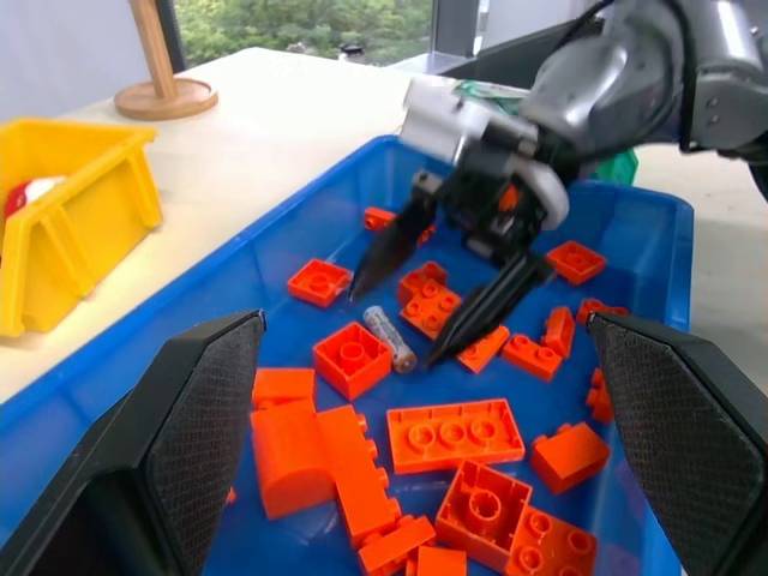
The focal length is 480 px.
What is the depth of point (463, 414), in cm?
23.1
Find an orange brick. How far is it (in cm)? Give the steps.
Pixel: (567, 459)
Opposite edges: (537, 472), (599, 438)
Apparent span = √((599 - 537)² + (472 - 438)²) = 71 px
Real span ≈ 3.3 cm
Depth = focal length · real span / apparent span = 480 · 3.3 / 71 = 22.3 cm
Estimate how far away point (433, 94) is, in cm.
21.0
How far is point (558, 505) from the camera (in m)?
0.20
